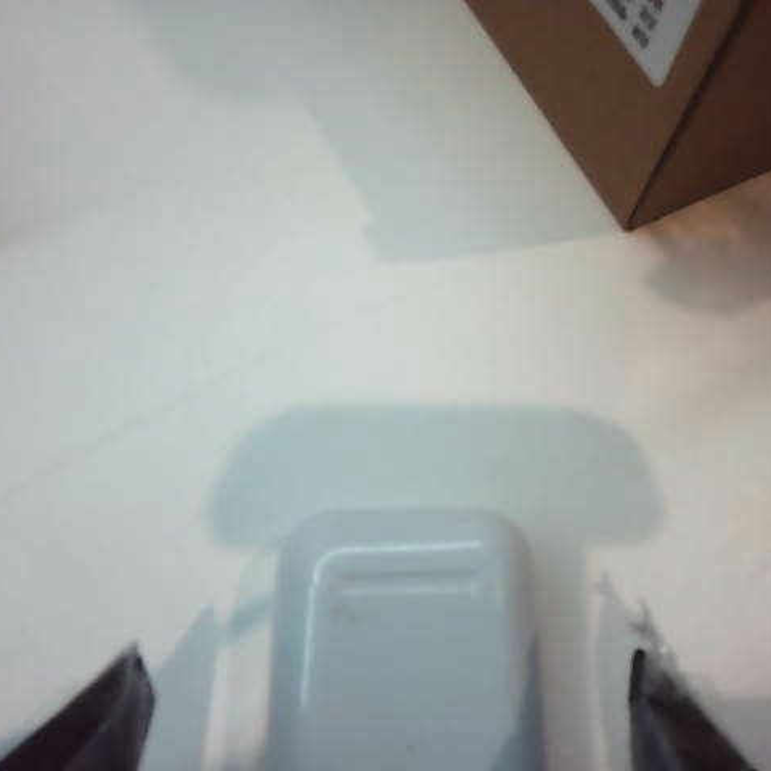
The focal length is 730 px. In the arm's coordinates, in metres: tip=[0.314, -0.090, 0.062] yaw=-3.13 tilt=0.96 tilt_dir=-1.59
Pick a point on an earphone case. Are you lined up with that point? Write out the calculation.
Earphone case: at (399, 644)
Going straight down, the gripper lands at: (390, 688)
Offset right in the picture ≈ 0.001 m
Offset up in the picture ≈ 0.006 m
Picture right, in the arm's axes = (cos(yaw), sin(yaw)) = (cos(-3.13), sin(-3.13)) = (-1.000, -0.012)
Picture up, in the arm's axes = (-sin(yaw), cos(yaw)) = (0.012, -1.000)
Move = offset right * picture right + offset up * picture up = 0.001 * (-1.000, -0.012) + 0.006 * (0.012, -1.000) = (-0.001, -0.006) m
Target = tip + move = (0.314, -0.090) + (-0.001, -0.006) = (0.313, -0.096) m
Length of the move = sqrt((-0.001)^2 + (-0.006)^2) = 0.006 m
Lined up (within 0.02 m)? 0.006 < 0.02, so yes
